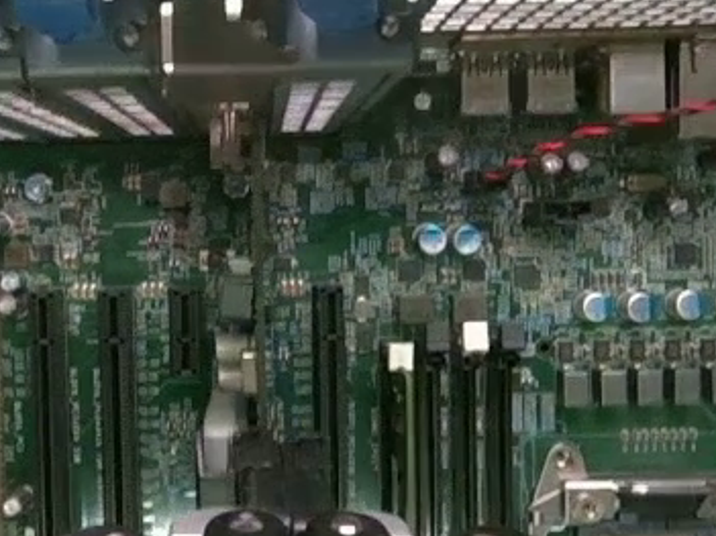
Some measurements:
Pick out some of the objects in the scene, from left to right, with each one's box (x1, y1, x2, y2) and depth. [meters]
1. black memory slot: [98, 289, 141, 530], 0.234 m
2. black memory slot: [169, 289, 208, 377], 0.228 m
3. black memory slot: [312, 285, 349, 505], 0.229 m
4. black memory slot: [481, 351, 520, 526], 0.223 m
5. silver capacitor: [573, 289, 610, 324], 0.224 m
6. silver capacitor: [618, 289, 655, 324], 0.223 m
7. silver capacitor: [665, 287, 704, 322], 0.222 m

